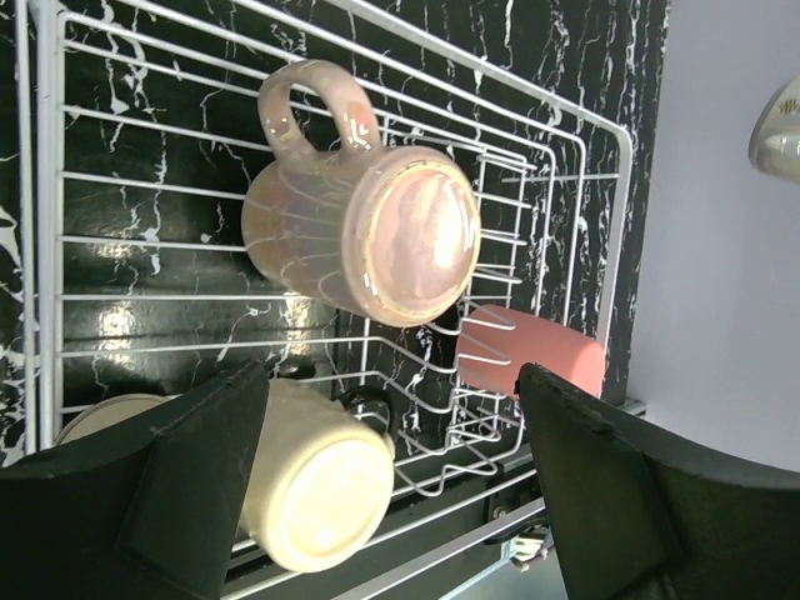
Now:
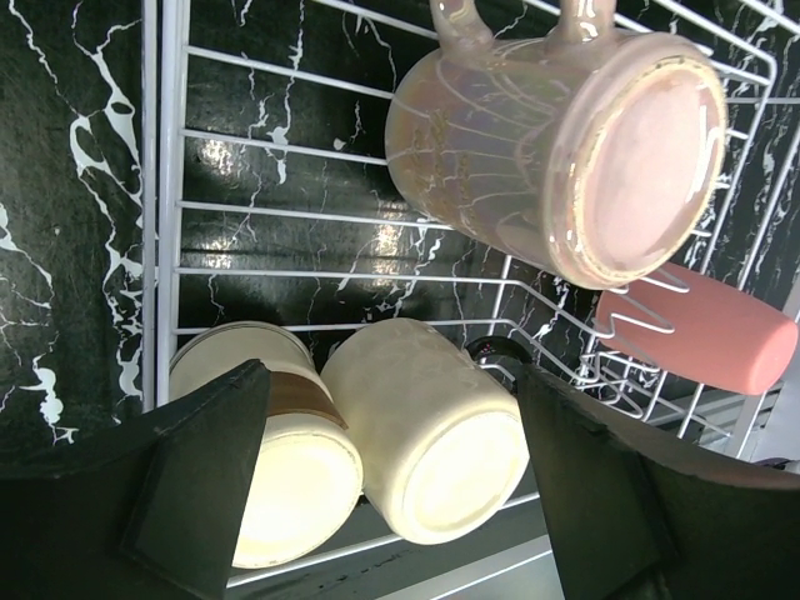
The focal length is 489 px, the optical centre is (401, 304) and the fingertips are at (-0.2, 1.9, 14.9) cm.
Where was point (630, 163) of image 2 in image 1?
[406, 231]
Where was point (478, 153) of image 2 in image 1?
[303, 234]
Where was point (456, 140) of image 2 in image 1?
[289, 226]
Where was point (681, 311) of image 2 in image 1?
[516, 345]
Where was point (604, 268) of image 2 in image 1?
[402, 308]
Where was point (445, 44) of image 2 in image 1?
[279, 156]
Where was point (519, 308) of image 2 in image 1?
[389, 361]
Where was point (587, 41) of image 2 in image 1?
[365, 152]
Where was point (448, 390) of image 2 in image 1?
[308, 429]
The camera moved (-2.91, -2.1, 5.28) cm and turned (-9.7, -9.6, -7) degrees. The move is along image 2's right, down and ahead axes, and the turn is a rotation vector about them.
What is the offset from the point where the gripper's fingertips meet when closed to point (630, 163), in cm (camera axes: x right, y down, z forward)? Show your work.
Match in image 1: (406, 231)
Lens distortion: small
Without the rotation = (406, 231) rotated by (9.7, 9.6, 7) degrees = (506, 148)
Parallax in x = 506 - 630 = -124 px
Pixels from centre = 506 - 401 = 105 px
Depth = (focal length * move right - pixels from centre * move ahead) / parallax = (489 * (-2.91) - 105 * 5.28) / (-124) = (-1422.99 - 554.4) / (-124) = -1977.39 / (-124) = 15.9 cm
Right of the camera = (x - centre x) * depth / focal length = (630 - 401) * 15.9 / 489 = 7.4 cm
Down from the camera = (y - centre y) * depth / focal length = (163 - 304) * 15.9 / 489 = -4.6 cm
From the fingertips = (right, down, depth) - fingertips = (7.4, -4.6, 15.9) - (-0.2, 1.9, 14.9) = (7.6, -6.5, 1.0) cm
Between the fingers? no
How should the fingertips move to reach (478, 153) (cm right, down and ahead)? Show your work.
Match in image 1: (303, 234)
Lens distortion: small
Without the rotation = (303, 234) rotated by (9.7, 9.6, 7) degrees = (398, 142)
Parallax in x = 398 - 478 = -80 px
Pixels from centre = 398 - 401 = -3 px
Depth = (focal length * move right - pixels from centre * move ahead) / parallax = (489 * (-2.91) - (-3) * 5.28) / (-80) = (-1422.99 - (-15.84)) / (-80) = -1407.15 / (-80) = 17.6 cm
Right of the camera = (x - centre x) * depth / focal length = (478 - 401) * 17.6 / 489 = 2.8 cm
Down from the camera = (y - centre y) * depth / focal length = (153 - 304) * 17.6 / 489 = -5.4 cm
From the fingertips = (right, down, depth) - fingertips = (2.8, -5.4, 17.6) - (-0.2, 1.9, 14.9) = (3.0, -7.3, 2.7) cm
Between the fingers? no
